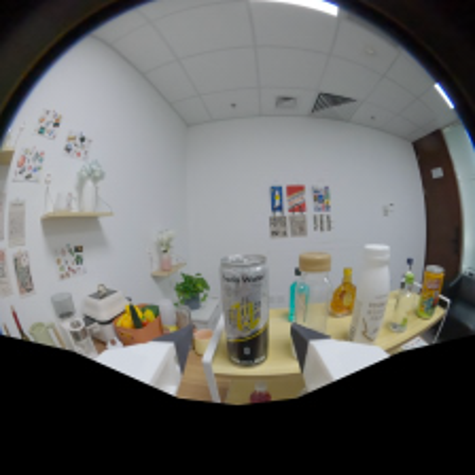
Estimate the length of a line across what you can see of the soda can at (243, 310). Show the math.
Physical size ≈ 4.9 cm
Edge pixels: (223, 310), (268, 310)
Apparent size = 268 - 223 = 45 px
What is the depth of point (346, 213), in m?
1.85
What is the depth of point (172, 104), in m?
1.48
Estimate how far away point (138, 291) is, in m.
1.11
